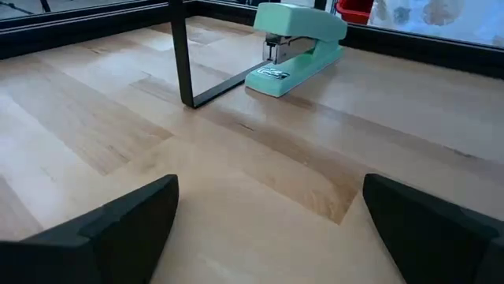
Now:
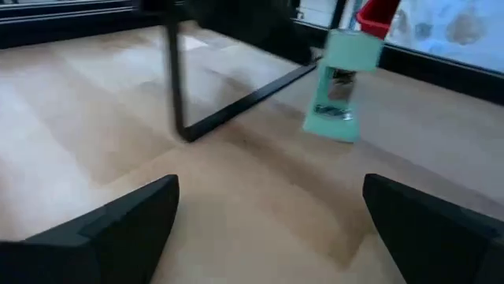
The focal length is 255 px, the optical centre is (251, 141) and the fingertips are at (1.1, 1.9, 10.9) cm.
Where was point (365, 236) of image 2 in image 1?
[355, 195]
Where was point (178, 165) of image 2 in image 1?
[177, 151]
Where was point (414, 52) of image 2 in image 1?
[393, 31]
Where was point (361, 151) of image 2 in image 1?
[349, 124]
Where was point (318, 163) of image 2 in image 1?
[310, 137]
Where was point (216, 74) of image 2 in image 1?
[203, 67]
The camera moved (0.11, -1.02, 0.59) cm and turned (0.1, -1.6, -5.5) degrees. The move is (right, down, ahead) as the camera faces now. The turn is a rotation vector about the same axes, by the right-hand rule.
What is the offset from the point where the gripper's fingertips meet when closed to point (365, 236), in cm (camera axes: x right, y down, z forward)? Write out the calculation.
Match in image 1: (355, 195)
Lens distortion: small
With the camera's turn undone = (355, 195) rotated by (-0.1, 1.6, 5.5) degrees = (358, 206)
Shift in y = 206 - 236 = -30 px
Pixels from centre = 206 - 141 = 65 px
Depth = (focal length × move down - pixels from centre × move ahead) / shift = (255 × (-1.02) - 65 × 0.59) / (-30) = (-260.1 - 38.35) / (-30) = -298.45 / (-30) = 9.9 cm
Right of the camera = (x - centre x) × depth / focal length = (365 - 251) × 9.9 / 255 = 4.4 cm
Down from the camera = (y - centre y) × depth / focal length = (236 - 141) × 9.9 / 255 = 3.7 cm
Offset = (right, down, depth) - fingertips = (4.4, 3.7, 9.9) - (1.1, 1.9, 10.9) = (3.3, 1.8, -1.0) cm
Between the fingers? maybe
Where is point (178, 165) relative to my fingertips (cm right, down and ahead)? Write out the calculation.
Match in image 1: (177, 151)
Lens distortion: small
With the camera's turn undone = (177, 151) rotated by (-0.1, 1.6, 5.5) degrees = (184, 145)
Shift in y = 145 - 165 = -20 px
Pixels from centre = 145 - 141 = 4 px
Depth = (focal length × move down - pixels from centre × move ahead) / shift = (255 × (-1.02) - 4 × 0.59) / (-20) = (-260.1 - 2.36) / (-20) = -262.46 / (-20) = 13.1 cm
Right of the camera = (x - centre x) × depth / focal length = (178 - 251) × 13.1 / 255 = -3.8 cm
Down from the camera = (y - centre y) × depth / focal length = (165 - 141) × 13.1 / 255 = 1.2 cm
Offset = (right, down, depth) - fingertips = (-3.8, 1.2, 13.1) - (1.1, 1.9, 10.9) = (-4.9, -0.7, 2.2) cm
Between the fingers? no
